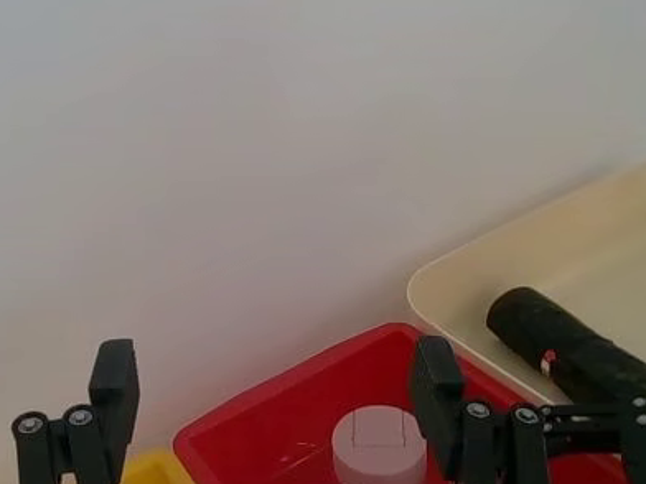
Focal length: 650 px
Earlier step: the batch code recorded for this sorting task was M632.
<question>depth check: the spot at pixel [302, 229] beyond the spot at pixel [155, 246]? True or false?</question>
<answer>True.</answer>
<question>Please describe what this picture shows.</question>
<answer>The picture shows a dark gripper above a red container holding a pale round object, beside a cream container holding a black cylindrical object, against a plain whitish surface.</answer>
<question>If I'm looking through this camera, how far away is the point near [582, 364]?</question>
<answer>Roughly 446 millimeters.</answer>
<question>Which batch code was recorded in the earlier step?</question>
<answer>The recorded batch code was M632.</answer>
<question>Compute the norm of the vector from the point near [582, 364] to the spot at pixel [155, 246].</question>
<answer>Roughly 294 millimeters.</answer>
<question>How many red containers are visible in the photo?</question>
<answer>There is one red container visible.</answer>
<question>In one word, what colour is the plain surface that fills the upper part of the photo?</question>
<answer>White</answer>
<question>Tell me how far into the scene the spot at pixel [256, 50] sits, measured from the camera.</question>
<answer>Roughly 392 millimeters.</answer>
